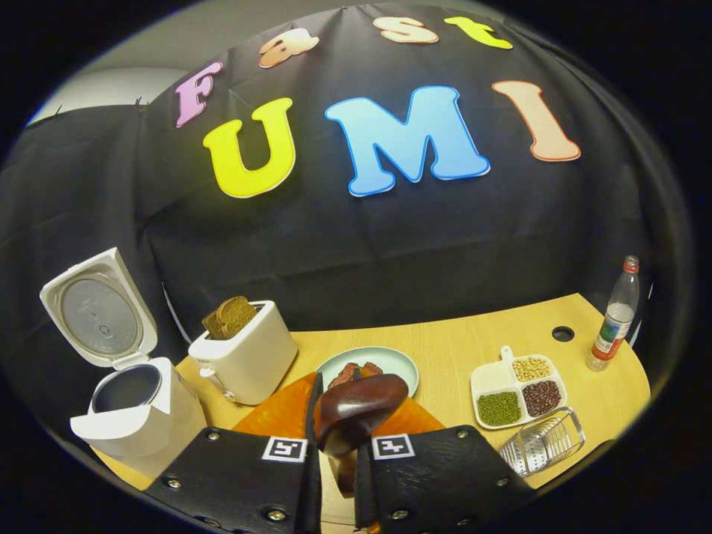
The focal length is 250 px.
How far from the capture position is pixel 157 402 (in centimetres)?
20.1

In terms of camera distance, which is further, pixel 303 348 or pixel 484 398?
pixel 303 348

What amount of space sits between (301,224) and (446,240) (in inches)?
14.36

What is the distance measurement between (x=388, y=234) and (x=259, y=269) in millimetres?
386

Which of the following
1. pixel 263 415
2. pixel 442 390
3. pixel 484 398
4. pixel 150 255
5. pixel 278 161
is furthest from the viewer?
pixel 150 255

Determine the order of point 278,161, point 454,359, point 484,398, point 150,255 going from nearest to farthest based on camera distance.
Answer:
point 484,398, point 454,359, point 278,161, point 150,255

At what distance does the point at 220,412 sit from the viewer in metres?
0.359

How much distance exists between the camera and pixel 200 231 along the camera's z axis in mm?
652

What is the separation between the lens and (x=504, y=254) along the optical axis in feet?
1.681

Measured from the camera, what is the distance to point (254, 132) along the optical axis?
0.542 metres

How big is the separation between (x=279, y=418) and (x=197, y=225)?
30.49 inches

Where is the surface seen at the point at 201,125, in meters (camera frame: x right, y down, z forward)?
(-0.493, -0.542, 0.539)

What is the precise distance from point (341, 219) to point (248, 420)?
54.3 cm

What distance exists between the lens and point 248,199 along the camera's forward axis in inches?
23.84

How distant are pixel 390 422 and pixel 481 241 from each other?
54.3 cm

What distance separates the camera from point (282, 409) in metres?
0.090

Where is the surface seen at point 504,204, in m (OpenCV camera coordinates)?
(0.360, -0.169, 0.480)

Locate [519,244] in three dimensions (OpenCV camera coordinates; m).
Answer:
(0.407, -0.065, 0.496)

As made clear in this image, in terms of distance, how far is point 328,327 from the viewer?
2.241 ft

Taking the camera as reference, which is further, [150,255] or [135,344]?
[150,255]

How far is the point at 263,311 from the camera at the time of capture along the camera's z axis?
1.529ft

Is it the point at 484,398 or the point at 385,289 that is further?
the point at 385,289

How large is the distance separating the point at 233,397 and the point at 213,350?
0.133 m
